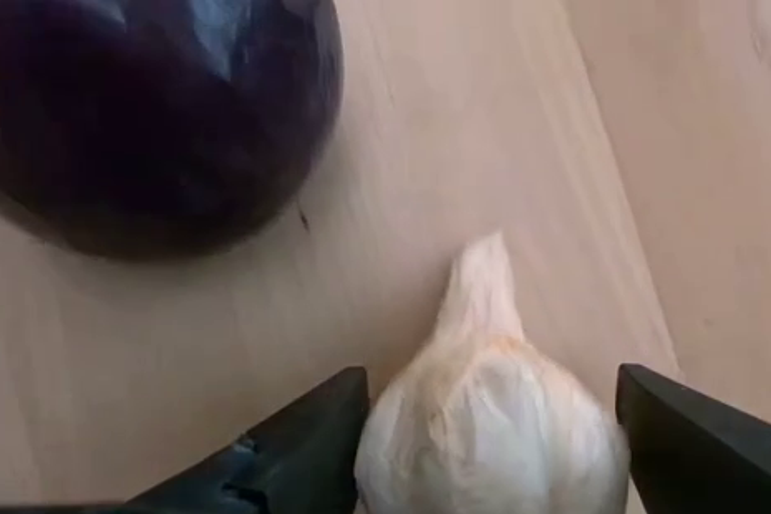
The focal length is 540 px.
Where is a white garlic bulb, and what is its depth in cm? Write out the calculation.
Position in the image: (489, 446)
Edges: (367, 509), (576, 378)
Span in the image = sqrt((576 - 367)^2 + (509 - 378)^2) = 247 px
True span: about 4.1 cm
Depth = focal length * true span / span in the image = 540 * 4.1 / 247 = 9.0 cm
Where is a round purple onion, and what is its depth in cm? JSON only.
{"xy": [121, 108], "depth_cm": 7.2}
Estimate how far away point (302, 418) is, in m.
0.080
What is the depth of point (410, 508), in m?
0.083
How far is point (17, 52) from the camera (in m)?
0.068
